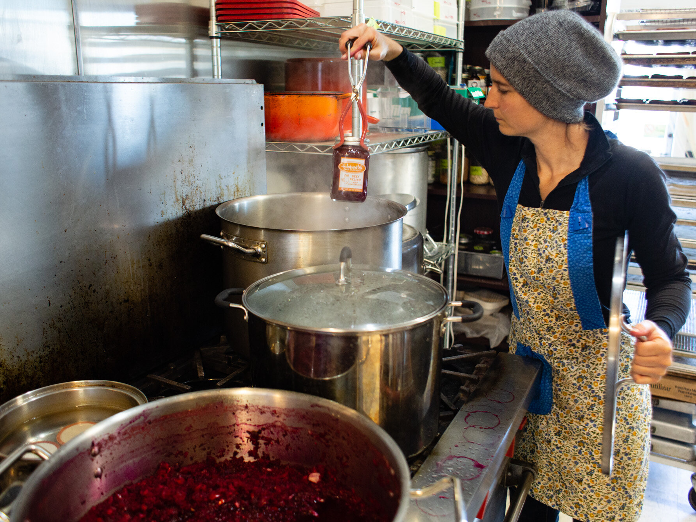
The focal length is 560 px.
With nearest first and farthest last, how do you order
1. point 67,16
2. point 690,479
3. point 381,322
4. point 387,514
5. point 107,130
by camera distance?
point 387,514 → point 381,322 → point 107,130 → point 67,16 → point 690,479

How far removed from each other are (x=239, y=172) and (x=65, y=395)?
792mm

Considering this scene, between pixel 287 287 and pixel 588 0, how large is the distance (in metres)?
2.64

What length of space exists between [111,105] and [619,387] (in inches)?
43.0

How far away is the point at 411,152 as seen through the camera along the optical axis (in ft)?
8.45

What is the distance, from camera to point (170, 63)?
1.80m

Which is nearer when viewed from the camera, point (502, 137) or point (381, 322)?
point (381, 322)

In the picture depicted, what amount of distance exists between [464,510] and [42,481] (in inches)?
20.5

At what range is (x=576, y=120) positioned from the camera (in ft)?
4.12

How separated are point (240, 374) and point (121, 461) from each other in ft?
1.65

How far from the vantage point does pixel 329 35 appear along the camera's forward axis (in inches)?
92.3

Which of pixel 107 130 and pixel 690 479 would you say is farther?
pixel 690 479

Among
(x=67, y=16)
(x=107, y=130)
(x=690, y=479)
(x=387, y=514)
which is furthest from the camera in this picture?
(x=690, y=479)

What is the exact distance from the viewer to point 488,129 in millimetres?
1506

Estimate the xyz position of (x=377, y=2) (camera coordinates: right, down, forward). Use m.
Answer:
(0.11, -0.95, 2.07)

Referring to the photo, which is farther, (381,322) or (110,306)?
(110,306)

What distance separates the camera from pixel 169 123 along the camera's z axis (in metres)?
1.33

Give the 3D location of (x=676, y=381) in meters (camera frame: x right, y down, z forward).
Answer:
(1.42, 0.52, 2.40)

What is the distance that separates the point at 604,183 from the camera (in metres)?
1.26

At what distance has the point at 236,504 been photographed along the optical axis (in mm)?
773

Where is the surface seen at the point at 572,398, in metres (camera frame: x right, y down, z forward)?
(0.57, 0.35, 1.41)

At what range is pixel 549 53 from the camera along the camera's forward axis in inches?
45.9

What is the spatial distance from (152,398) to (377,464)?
2.07 ft
